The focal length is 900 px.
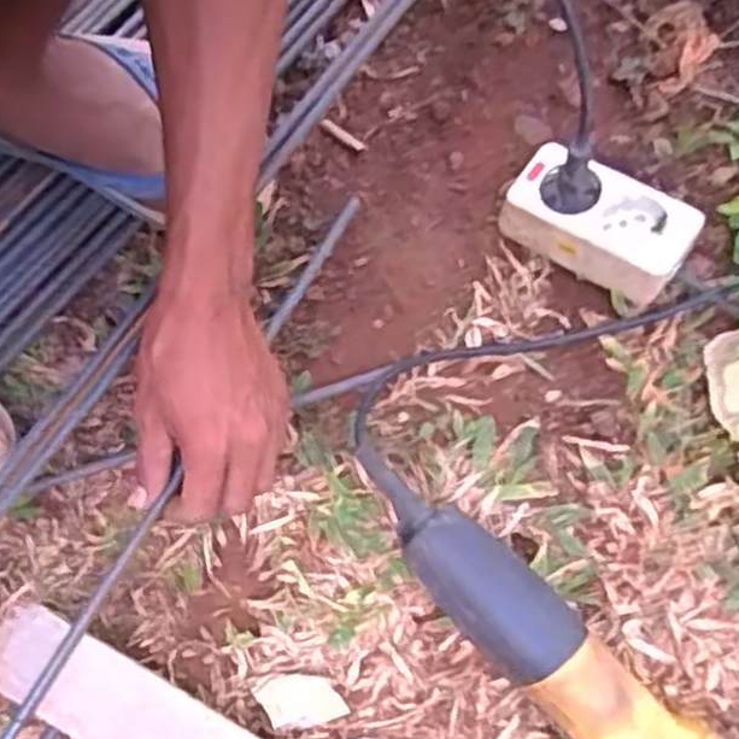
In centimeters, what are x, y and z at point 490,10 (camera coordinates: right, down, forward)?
(7.7, -25.1, 72.1)

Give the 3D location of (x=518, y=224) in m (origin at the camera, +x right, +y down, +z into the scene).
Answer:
(0.091, -0.090, 0.642)

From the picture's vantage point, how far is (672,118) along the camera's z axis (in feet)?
2.316

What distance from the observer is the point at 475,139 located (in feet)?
2.285

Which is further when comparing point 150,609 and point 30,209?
point 30,209

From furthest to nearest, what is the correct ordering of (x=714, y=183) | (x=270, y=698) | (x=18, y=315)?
(x=714, y=183), (x=18, y=315), (x=270, y=698)

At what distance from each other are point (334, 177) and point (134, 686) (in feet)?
1.233

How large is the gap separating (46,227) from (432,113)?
0.282 metres

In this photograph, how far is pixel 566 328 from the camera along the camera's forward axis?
64.0 centimetres

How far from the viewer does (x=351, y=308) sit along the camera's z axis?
64.1 cm

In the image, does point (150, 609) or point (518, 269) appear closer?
point (150, 609)

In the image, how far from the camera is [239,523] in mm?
562

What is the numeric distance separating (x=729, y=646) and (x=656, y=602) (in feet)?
0.171

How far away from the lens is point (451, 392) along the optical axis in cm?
61.1

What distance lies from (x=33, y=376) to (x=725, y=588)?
0.466m

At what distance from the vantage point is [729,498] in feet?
1.988

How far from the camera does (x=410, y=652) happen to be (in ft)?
1.808

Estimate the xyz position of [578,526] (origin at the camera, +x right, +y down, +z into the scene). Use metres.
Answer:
(0.128, 0.103, 0.600)

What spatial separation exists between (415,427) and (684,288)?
201 millimetres

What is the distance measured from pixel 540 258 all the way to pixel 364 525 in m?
0.219

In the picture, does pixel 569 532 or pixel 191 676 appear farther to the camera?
pixel 569 532

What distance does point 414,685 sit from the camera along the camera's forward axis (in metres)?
0.550

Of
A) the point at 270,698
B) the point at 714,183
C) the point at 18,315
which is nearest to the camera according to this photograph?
the point at 270,698
